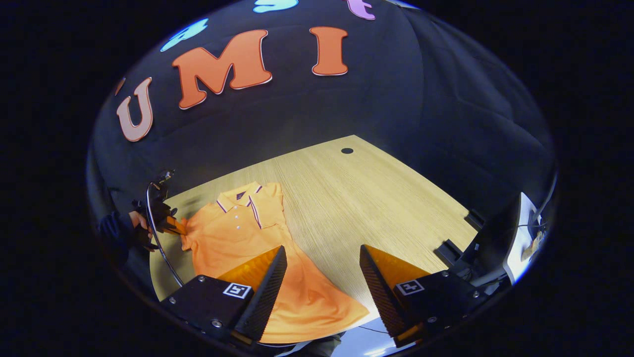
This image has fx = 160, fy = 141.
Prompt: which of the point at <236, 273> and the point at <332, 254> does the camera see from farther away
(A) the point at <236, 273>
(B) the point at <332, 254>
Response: B

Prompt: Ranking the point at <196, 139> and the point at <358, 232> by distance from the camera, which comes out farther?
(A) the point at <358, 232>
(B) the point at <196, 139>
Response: B

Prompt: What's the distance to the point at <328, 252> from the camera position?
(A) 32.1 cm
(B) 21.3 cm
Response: A

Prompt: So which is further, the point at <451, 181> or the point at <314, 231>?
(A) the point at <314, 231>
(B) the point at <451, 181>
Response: B

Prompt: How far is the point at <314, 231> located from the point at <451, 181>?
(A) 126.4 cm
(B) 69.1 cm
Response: B

